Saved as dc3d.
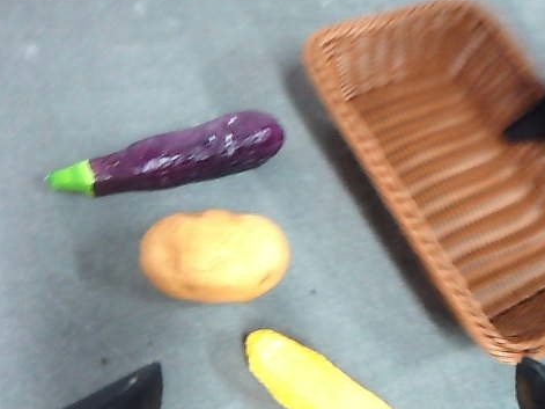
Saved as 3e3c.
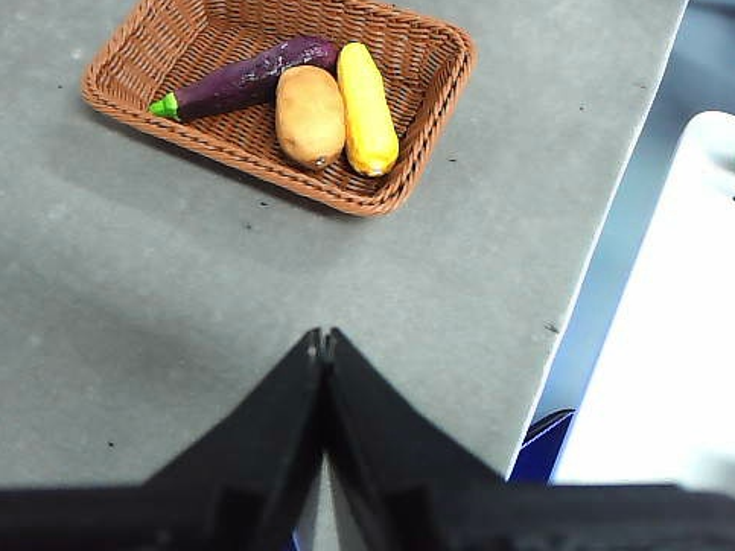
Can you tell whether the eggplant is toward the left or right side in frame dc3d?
Left.
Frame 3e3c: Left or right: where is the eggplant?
Left.
